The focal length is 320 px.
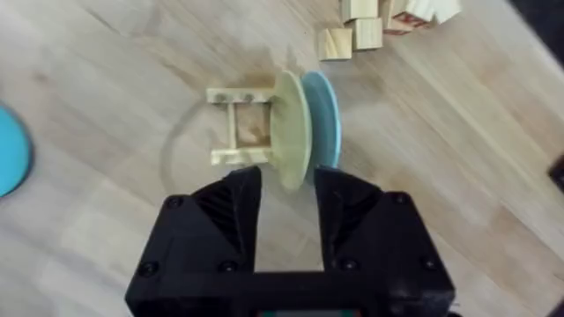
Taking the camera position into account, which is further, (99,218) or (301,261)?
(301,261)

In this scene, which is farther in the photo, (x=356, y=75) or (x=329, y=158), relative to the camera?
(x=356, y=75)

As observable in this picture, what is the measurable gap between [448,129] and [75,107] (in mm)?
434

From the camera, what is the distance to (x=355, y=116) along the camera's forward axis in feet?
1.271

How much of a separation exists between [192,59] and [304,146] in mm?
168

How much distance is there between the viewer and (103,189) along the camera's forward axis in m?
0.356

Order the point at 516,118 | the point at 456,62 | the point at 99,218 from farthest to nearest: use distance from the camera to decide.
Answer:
the point at 516,118
the point at 456,62
the point at 99,218

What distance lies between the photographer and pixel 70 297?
1.227ft

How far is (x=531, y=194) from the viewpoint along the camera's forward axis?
457 millimetres

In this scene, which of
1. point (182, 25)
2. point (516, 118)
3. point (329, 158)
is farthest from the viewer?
point (516, 118)

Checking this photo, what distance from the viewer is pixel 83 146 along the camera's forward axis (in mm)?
343

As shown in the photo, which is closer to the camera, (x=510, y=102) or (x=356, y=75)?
(x=356, y=75)

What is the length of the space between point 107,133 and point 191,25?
145 millimetres

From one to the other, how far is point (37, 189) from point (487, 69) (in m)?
0.541

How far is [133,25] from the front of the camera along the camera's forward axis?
326 millimetres

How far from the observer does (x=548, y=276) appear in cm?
49.5

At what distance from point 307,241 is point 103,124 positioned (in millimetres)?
273

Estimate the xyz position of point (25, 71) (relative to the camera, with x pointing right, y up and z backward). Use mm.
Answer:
(-258, 82, -319)

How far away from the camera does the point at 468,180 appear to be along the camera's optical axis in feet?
1.424

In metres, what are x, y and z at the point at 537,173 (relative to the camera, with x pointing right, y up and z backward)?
(0.352, -0.027, -0.450)

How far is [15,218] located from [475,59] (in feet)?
1.836

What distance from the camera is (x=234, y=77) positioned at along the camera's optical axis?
1.160 feet

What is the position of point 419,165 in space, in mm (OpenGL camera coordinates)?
(172, -15, -416)
